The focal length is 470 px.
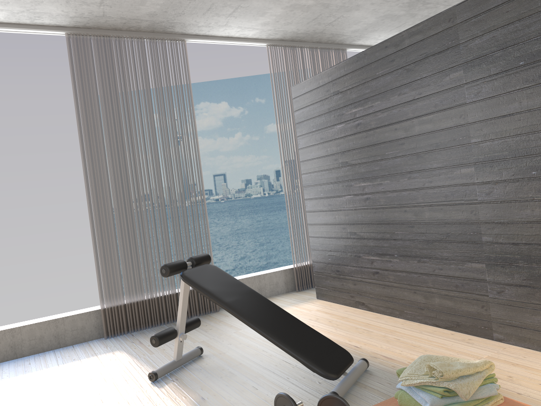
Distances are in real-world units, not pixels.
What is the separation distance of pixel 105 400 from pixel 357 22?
415cm

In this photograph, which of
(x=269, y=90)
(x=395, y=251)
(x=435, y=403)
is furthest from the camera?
(x=269, y=90)

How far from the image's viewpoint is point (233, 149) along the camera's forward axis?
33896mm

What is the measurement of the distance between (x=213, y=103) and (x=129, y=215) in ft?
100

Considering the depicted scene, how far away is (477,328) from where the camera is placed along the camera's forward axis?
121 inches

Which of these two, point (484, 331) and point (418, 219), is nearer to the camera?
point (484, 331)

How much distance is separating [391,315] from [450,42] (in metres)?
2.10

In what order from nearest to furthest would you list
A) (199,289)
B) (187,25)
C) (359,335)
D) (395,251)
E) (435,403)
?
(435,403)
(199,289)
(359,335)
(395,251)
(187,25)

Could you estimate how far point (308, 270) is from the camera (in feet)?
17.2

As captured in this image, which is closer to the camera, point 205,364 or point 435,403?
point 435,403

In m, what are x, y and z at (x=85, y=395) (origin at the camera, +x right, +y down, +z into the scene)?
(-1.15, 1.20, 2.92)

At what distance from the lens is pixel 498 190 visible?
284 centimetres

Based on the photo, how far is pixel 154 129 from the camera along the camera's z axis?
4465 mm

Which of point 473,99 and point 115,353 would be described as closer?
point 473,99

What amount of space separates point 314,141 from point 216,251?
30.2 meters

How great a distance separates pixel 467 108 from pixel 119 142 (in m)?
2.96

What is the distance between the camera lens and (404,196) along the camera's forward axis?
11.5 feet

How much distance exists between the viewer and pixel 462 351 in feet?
9.45

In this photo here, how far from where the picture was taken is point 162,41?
4.54m

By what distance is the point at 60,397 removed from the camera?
9.63 feet

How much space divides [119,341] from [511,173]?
130 inches

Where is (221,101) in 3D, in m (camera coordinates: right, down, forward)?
(-3.57, -7.35, 33.84)

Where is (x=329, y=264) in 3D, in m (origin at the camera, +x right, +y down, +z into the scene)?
(0.56, 0.59, 4.46)
